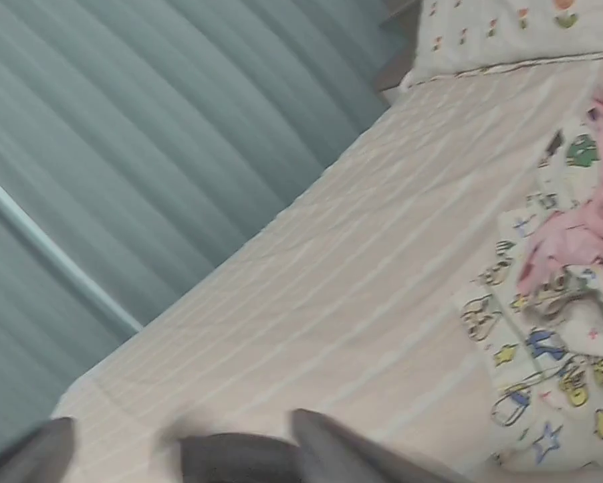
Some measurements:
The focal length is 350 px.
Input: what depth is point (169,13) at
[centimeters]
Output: 108.8 cm
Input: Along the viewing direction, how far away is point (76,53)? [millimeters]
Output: 1030 mm
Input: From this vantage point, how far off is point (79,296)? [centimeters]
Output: 131.1 cm
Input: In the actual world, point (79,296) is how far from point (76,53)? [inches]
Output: 41.4 in
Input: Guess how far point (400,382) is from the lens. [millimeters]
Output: 358 mm
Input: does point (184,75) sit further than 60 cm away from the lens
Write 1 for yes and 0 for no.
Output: 1
